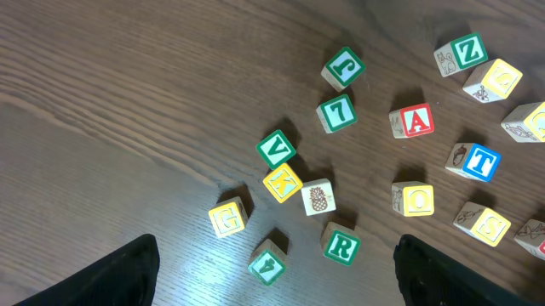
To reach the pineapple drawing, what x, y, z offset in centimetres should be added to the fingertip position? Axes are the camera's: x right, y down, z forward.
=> (4.5, 1.3, 18.0)
